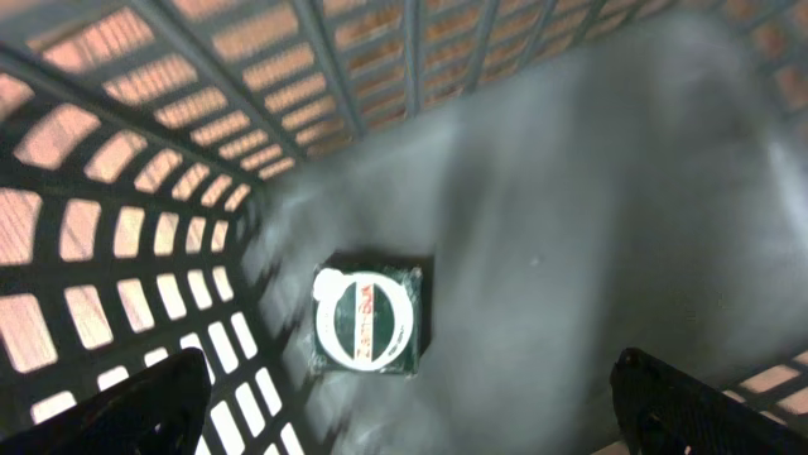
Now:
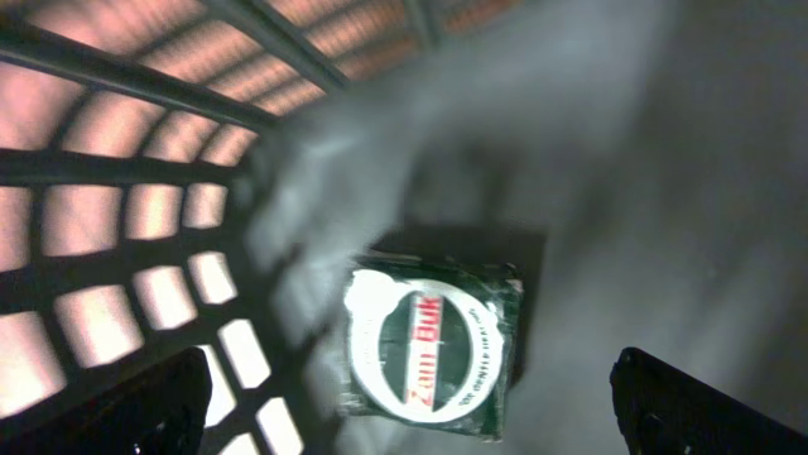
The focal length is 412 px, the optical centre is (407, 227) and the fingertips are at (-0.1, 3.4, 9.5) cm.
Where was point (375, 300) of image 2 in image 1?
[331, 290]
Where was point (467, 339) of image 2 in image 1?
[390, 310]
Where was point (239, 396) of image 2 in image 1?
[242, 360]
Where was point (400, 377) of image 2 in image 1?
[350, 341]
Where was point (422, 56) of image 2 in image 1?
[353, 143]
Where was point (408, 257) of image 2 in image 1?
[350, 262]
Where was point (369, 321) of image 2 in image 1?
[328, 304]
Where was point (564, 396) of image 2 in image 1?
[458, 351]
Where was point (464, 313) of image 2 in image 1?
[387, 293]
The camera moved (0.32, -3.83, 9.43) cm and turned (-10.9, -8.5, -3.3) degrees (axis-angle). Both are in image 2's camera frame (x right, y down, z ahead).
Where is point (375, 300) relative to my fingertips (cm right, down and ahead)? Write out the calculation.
Same point in image 1: (331, 290)
Lens distortion: small
Without the rotation = (331, 290) rotated by (10.9, 8.5, 3.3) degrees = (392, 208)
Shift in y = 208 − 300 = -92 px
Pixels from centre = 208 − 227 = -19 px
Depth = (focal length × move down − pixels from centre × move ahead) ÷ shift = (412 × (-3.83) − (-19) × 9.43) ÷ (-92) = (-1577.96 − (-179.17)) ÷ (-92) = -1398.79 ÷ (-92) = 15.2 cm
Right of the camera = (x − centre x) × depth ÷ focal length = (375 − 407) × 15.2 ÷ 412 = -1.2 cm
Down from the camera = (y − centre y) × depth ÷ focal length = (300 − 227) × 15.2 ÷ 412 = 2.7 cm
Offset = (right, down, depth) − fingertips = (-1.2, 2.7, 15.2) − (-0.1, 3.4, 9.5) = (-1.1, -0.7, 5.7) cm
Would closing now pinch that exact spot? no
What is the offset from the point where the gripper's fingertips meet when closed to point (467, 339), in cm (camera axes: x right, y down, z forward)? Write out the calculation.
Same point in image 1: (390, 310)
Lens distortion: small
Without the rotation = (390, 310) rotated by (10.9, 8.5, 3.3) degrees = (449, 231)
Shift in y = 231 − 339 = -108 px
Pixels from centre = 231 − 227 = 4 px
Depth = (focal length × move down − pixels from centre × move ahead) ÷ shift = (412 × (-3.83) − 4 × 9.43) ÷ (-108) = (-1577.96 − 37.72) ÷ (-108) = -1615.68 ÷ (-108) = 15.0 cm
Right of the camera = (x − centre x) × depth ÷ focal length = (467 − 407) × 15.0 ÷ 412 = 2.2 cm
Down from the camera = (y − centre y) × depth ÷ focal length = (339 − 227) × 15.0 ÷ 412 = 4.1 cm
Offset = (right, down, depth) − fingertips = (2.2, 4.1, 15.0) − (-0.1, 3.4, 9.5) = (2.3, 0.7, 5.5) cm
Would closing now pinch that exact spot? no
